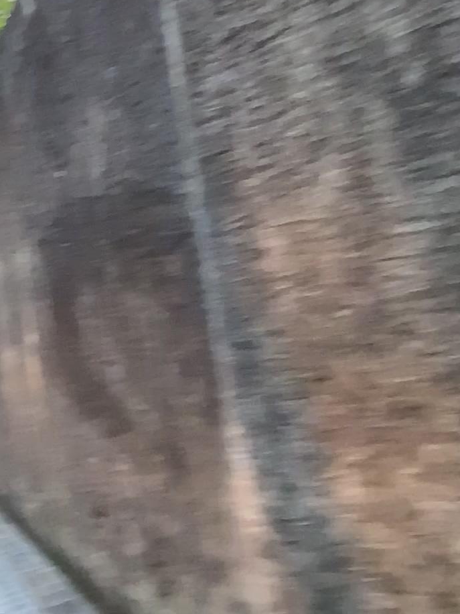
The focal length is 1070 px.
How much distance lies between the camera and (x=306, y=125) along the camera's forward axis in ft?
7.91

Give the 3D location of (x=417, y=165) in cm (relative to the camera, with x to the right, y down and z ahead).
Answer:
(37, -28, 213)

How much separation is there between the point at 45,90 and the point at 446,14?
2.66m

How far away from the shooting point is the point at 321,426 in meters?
2.50

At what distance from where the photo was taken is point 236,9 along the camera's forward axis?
2.59 m

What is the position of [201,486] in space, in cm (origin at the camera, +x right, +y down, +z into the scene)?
(-8, 51, 316)

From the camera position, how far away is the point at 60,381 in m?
4.72

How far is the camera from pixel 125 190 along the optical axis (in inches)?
136

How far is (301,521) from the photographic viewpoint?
8.57 feet

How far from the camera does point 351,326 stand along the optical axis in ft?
7.76

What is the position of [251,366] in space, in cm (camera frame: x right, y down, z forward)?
(5, 15, 273)

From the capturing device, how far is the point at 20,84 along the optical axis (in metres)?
4.85

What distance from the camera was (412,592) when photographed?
230 centimetres
